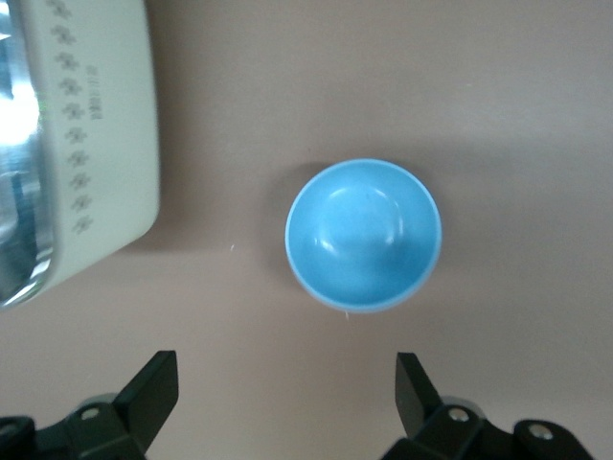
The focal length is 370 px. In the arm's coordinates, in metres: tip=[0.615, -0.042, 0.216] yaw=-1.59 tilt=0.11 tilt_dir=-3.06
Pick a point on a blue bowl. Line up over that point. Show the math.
Blue bowl: at (365, 232)
Going straight down, the gripper lands at: (295, 270)
Offset right in the image ≈ 0.065 m
Offset up in the image ≈ 0.026 m
Image right, in the arm's axes = (cos(yaw), sin(yaw)) = (cos(-1.59), sin(-1.59)) = (-0.019, -1.000)
Image up, in the arm's axes = (-sin(yaw), cos(yaw)) = (1.000, -0.019)
Move = offset right × image right + offset up × image up = 0.065 × (-0.019, -1.000) + 0.026 × (1.000, -0.019) = (0.025, -0.065) m
New position = tip + move = (0.615, -0.042) + (0.025, -0.065) = (0.640, -0.107) m
Distance to move = √(0.025² + (-0.065)²) = 0.070 m
Already lined up (within 0.02 m)? 0.070 ≥ 0.02, so no
